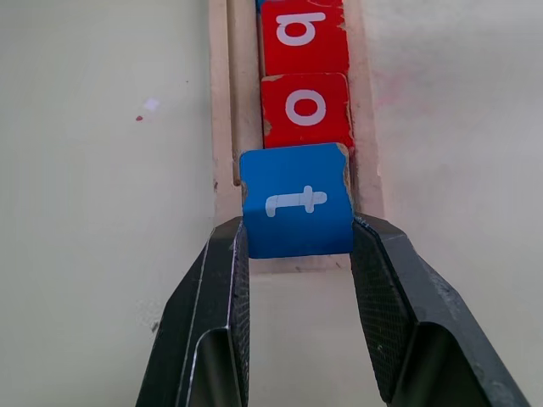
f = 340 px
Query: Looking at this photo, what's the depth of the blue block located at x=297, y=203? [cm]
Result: 9.1
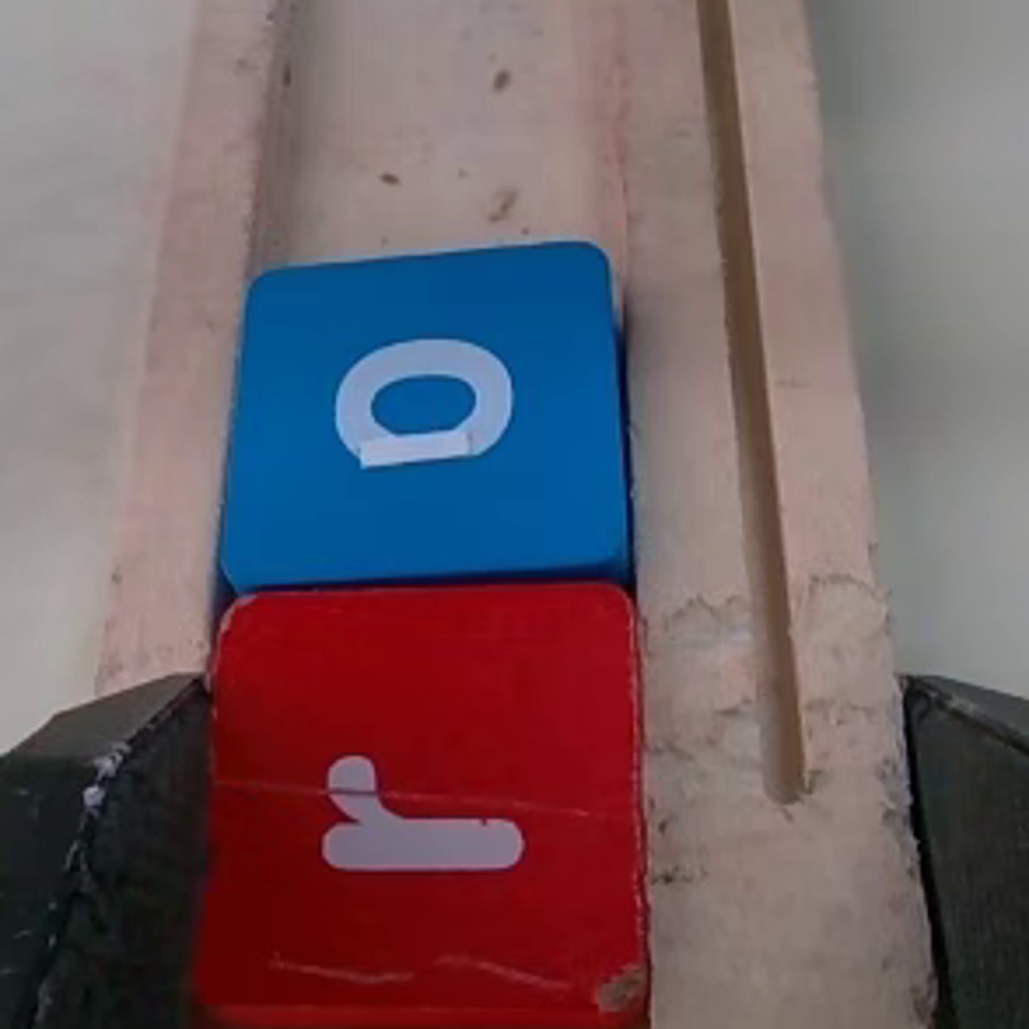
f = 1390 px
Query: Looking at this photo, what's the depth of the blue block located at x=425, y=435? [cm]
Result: 10.5
